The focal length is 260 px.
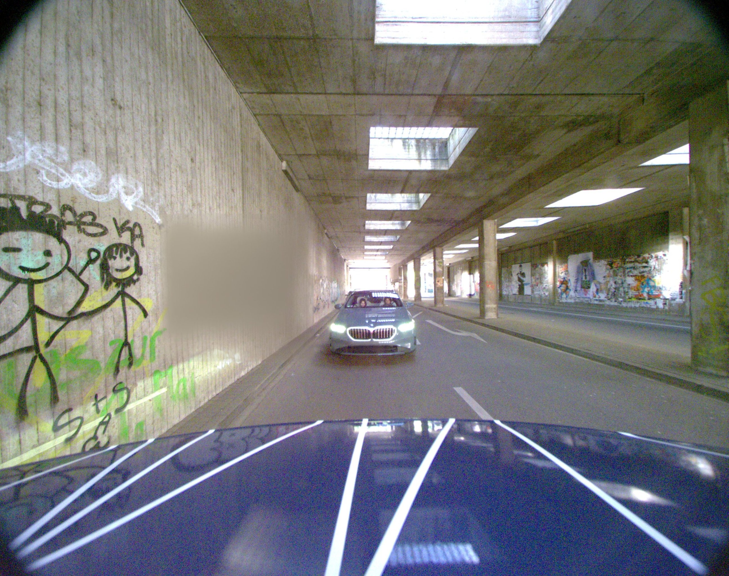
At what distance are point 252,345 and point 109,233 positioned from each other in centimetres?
305

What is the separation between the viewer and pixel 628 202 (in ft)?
34.8

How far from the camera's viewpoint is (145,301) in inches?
99.4

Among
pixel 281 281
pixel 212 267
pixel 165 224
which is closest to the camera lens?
pixel 165 224

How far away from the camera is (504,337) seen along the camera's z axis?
7914mm

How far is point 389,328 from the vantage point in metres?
5.16

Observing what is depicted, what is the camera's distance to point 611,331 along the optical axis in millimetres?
8559

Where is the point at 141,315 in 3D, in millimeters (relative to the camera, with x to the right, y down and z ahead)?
(-2164, 242, 2469)

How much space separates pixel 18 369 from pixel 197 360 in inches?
70.2

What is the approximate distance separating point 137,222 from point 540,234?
20569 millimetres

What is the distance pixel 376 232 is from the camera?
48.9 feet

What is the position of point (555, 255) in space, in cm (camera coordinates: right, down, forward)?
(1302, -245, 1761)

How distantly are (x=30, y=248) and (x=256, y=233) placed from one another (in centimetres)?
368

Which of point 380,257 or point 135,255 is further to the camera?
point 380,257

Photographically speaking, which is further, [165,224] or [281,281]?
[281,281]

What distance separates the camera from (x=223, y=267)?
3.93 m

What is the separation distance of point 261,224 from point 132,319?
3.51 meters

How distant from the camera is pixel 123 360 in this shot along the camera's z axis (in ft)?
7.43

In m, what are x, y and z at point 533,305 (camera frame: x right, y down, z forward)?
(12.35, 1.09, 18.84)

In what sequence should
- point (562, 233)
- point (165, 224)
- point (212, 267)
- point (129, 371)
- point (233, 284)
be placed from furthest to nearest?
1. point (562, 233)
2. point (233, 284)
3. point (212, 267)
4. point (165, 224)
5. point (129, 371)

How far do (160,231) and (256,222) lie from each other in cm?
252

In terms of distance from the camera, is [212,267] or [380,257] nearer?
[212,267]

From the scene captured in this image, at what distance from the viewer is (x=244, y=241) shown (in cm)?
458
